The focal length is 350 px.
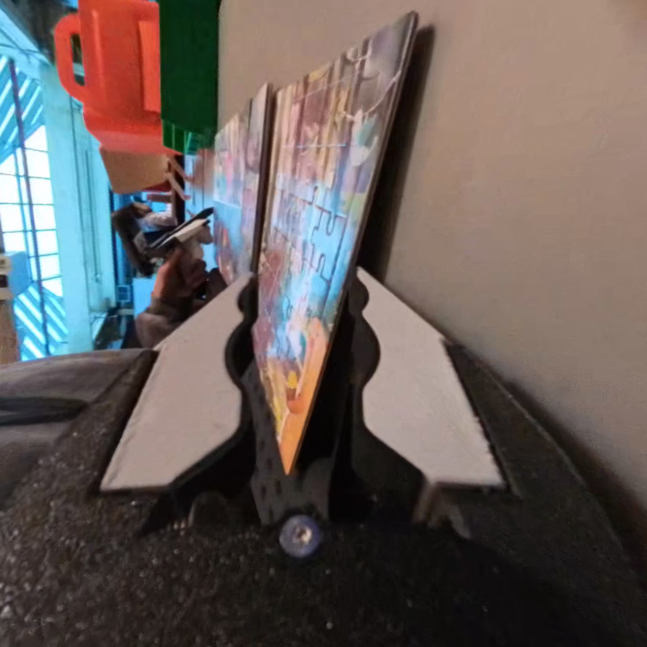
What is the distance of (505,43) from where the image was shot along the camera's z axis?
3.83 inches

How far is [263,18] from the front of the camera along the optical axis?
1.101 ft

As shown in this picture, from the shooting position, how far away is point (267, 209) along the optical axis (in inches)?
11.81

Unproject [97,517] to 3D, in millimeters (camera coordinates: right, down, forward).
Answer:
(-37, 31, 57)

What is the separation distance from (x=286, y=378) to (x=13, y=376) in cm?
41.7

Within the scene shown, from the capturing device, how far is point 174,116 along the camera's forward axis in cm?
62.0

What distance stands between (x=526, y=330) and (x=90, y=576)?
10.2cm

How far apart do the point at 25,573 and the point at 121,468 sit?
1.8cm

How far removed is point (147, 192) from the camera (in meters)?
3.05

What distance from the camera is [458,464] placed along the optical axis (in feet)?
0.22

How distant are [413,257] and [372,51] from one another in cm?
8.5

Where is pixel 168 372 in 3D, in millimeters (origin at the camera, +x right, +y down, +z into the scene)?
(-38, 12, 85)

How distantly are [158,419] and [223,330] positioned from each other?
0.03 m

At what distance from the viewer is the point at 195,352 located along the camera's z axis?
91 millimetres

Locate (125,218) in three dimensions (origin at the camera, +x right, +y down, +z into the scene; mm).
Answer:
(-357, -190, 605)

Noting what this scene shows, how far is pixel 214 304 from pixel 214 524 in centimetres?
6.8

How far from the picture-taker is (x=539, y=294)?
3.63 inches

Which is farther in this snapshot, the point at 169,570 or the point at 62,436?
the point at 62,436

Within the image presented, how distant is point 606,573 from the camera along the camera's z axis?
5.5 cm
